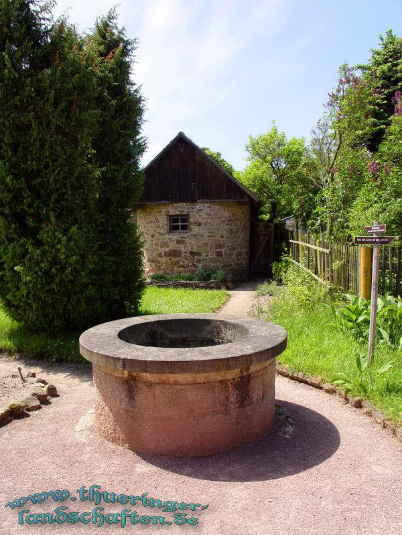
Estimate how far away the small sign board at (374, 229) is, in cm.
463.3
